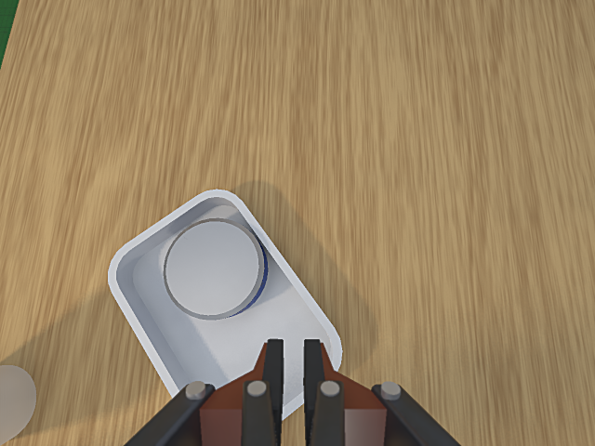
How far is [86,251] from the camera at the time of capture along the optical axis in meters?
0.31

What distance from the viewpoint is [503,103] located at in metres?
0.33

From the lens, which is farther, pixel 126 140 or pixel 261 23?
pixel 261 23

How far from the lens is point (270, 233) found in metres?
0.31

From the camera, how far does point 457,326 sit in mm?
283

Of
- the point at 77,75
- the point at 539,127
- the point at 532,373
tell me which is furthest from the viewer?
the point at 77,75

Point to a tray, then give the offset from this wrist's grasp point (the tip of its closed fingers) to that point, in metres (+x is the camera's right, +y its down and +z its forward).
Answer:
[223, 340], offset (-0.064, 0.059, 0.179)

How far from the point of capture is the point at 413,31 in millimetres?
356

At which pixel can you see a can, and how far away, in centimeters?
(215,269), 26.2 centimeters

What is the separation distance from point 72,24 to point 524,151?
0.52m

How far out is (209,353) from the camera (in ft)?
0.92

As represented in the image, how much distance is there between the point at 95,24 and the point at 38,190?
20.4cm

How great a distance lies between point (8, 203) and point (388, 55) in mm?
424

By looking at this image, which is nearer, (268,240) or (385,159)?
(268,240)

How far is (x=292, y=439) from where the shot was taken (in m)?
0.27

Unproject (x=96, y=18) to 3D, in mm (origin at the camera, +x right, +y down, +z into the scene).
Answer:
(-235, -239, 372)

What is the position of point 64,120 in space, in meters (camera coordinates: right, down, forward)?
(-0.249, -0.110, 0.342)

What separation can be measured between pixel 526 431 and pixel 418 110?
0.998 feet

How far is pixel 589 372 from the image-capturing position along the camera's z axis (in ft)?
0.89
